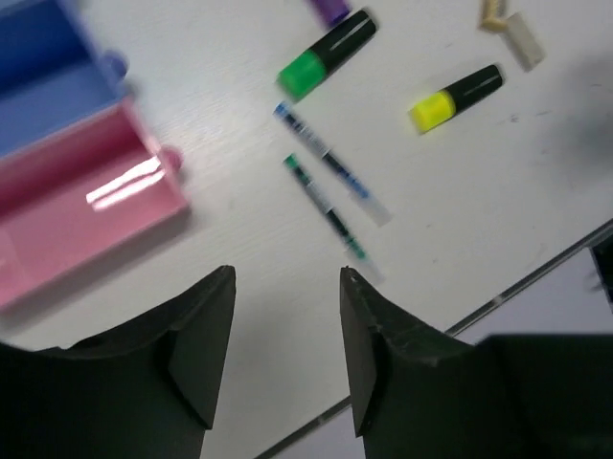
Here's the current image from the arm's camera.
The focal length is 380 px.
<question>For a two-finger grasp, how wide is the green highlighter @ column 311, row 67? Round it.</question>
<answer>3 centimeters</answer>
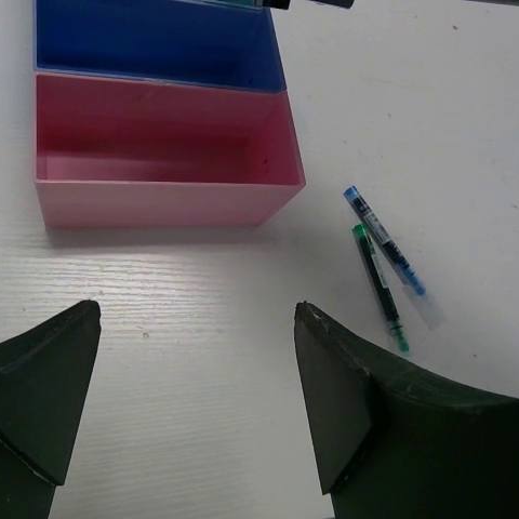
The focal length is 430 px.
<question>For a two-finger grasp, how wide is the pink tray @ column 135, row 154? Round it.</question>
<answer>10 centimeters</answer>
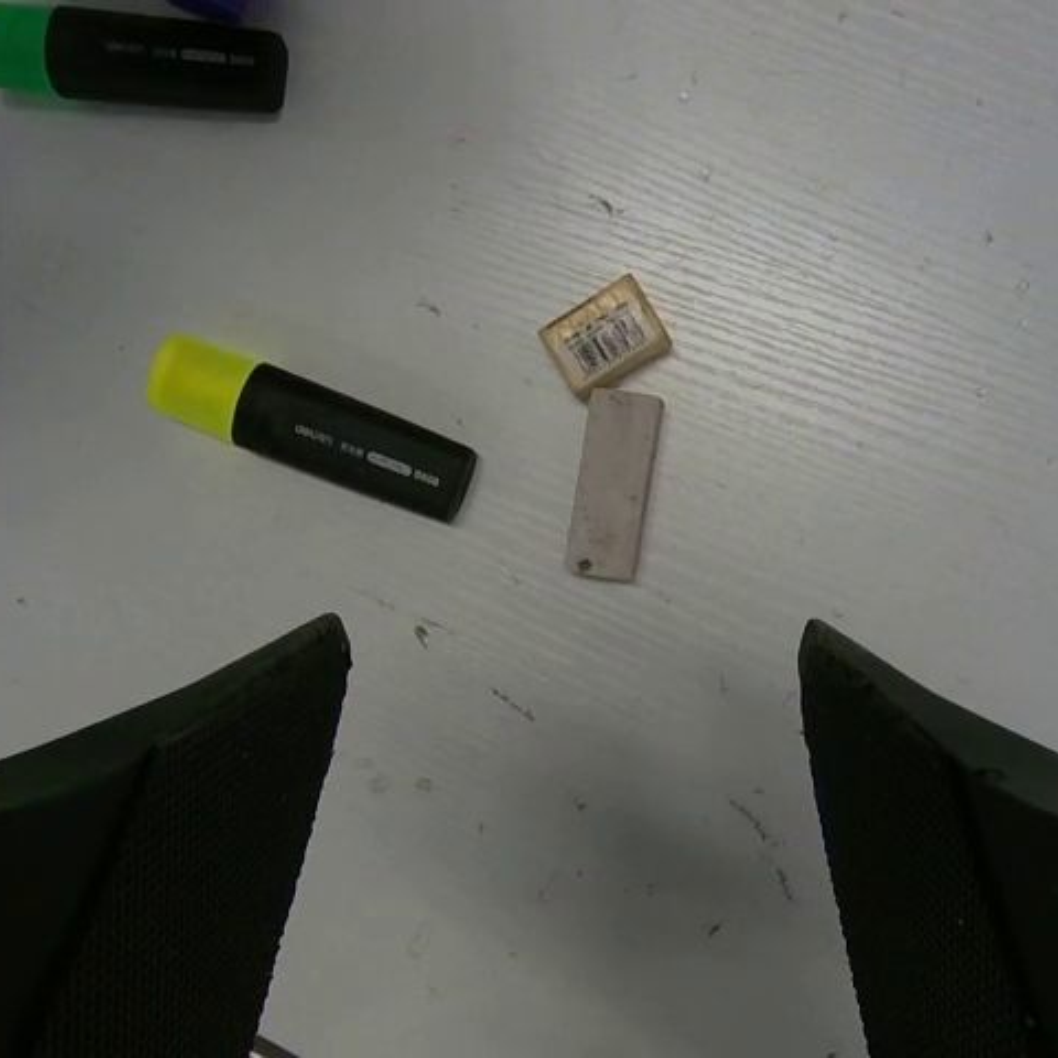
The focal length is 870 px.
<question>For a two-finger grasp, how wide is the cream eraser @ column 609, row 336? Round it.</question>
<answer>3 centimeters</answer>
